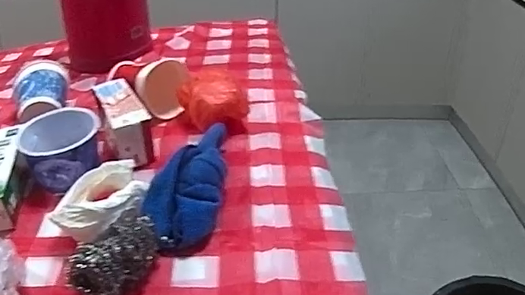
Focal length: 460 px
**If one arm comes in from the left edge of the photo and another from the right, which arm is nearer to the white bag seen at [79, 214], left or right?**
left

**Does the white bag seen at [79, 214] lie within pixel columns width / 2 to width?**
no

